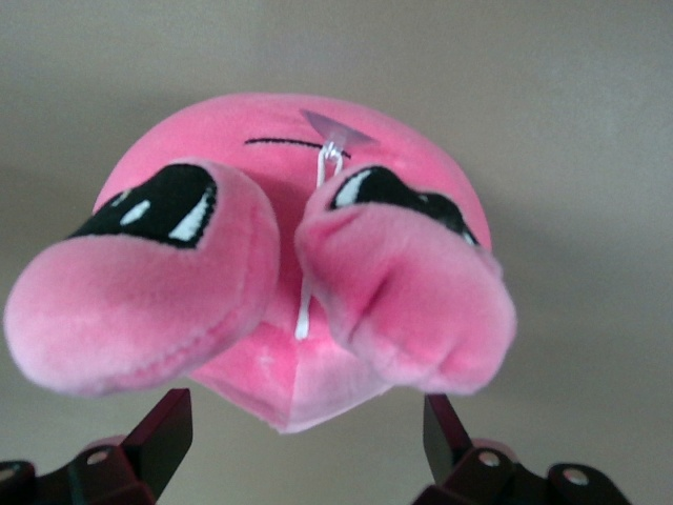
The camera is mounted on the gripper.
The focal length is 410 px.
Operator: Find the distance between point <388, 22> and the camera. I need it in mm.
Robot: 221 millimetres
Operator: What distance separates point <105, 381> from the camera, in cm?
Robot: 7.1 centimetres
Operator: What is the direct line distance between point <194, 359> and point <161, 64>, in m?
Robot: 0.219 metres
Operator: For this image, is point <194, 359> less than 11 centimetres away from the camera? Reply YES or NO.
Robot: YES
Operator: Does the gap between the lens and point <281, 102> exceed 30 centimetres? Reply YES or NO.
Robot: NO
